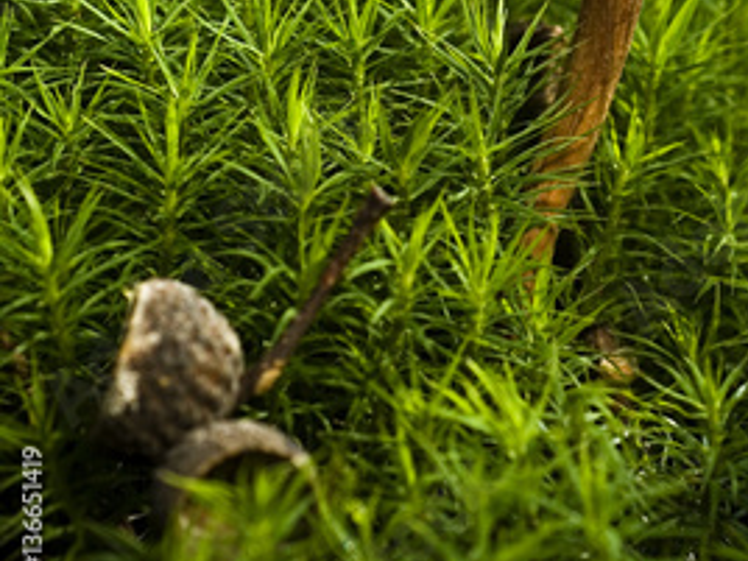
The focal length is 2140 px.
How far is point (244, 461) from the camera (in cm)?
20.1
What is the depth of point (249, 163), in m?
0.234
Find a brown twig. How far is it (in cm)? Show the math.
Position in the image: (316, 300)
Edge pixels: (244, 403), (386, 193)
Size in the image = sqrt((386 - 244)^2 + (403 - 193)^2) = 254 px
Real size: about 2.5 cm
Depth = focal length * real size / size in the image = 2140 * 2.5 / 254 = 21.1 cm
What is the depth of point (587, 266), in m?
0.240
